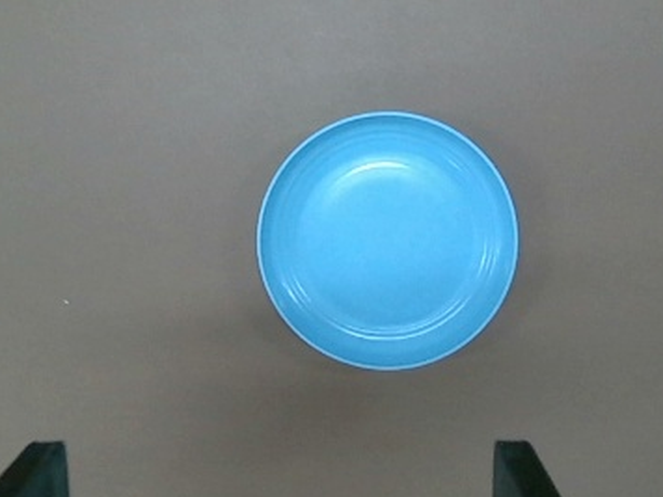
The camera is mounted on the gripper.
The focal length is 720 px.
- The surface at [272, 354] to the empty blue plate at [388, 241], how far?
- I get 13.1 centimeters.
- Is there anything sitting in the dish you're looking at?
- No, it is empty.
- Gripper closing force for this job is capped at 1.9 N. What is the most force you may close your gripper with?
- 1.9 N
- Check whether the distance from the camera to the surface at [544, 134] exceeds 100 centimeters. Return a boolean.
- False
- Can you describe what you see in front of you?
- I see a round, light blue plate resting on a plain grey-brown surface. The dark tips of my gripper show at the bottom corners of the view.
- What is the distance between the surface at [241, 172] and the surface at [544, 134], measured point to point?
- Somewhere around 23.9 centimeters.
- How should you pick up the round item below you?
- I should grip it gently by its rim and keep it level as I lift.
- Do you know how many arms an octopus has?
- Eight arms
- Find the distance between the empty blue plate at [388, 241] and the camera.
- It's roughly 56.6 centimeters from the lens.
